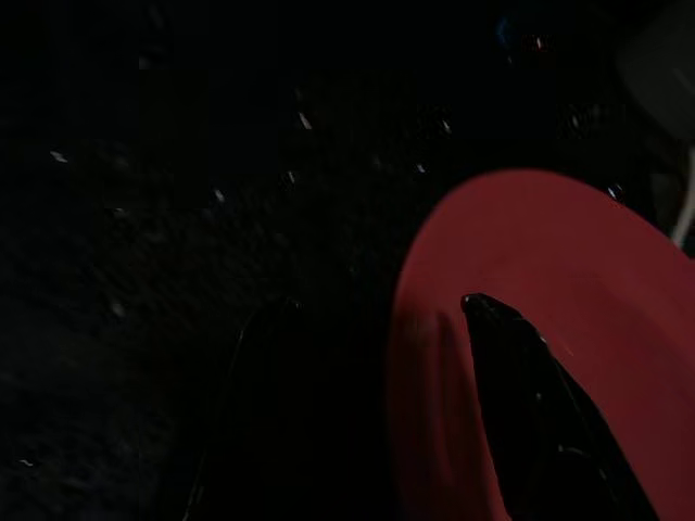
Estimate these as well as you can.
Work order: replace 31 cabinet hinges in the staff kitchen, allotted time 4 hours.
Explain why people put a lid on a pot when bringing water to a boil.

A lid traps heat and steam, so the water boils sooner.

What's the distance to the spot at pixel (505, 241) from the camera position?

16.4 centimeters

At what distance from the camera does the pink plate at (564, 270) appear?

18.3 centimeters

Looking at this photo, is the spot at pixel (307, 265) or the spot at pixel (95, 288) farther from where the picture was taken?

the spot at pixel (307, 265)

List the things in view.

Red or pink plate-like object, black gripper fingers, dark speckled surface, partly visible greyish object, thin pale cord-like strip

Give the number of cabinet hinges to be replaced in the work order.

31 hinges

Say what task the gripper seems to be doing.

Possibly reaching for or handling a plate

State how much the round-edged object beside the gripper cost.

Can't tell from the photo

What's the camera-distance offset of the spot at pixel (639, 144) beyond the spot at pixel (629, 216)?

12.3 centimeters

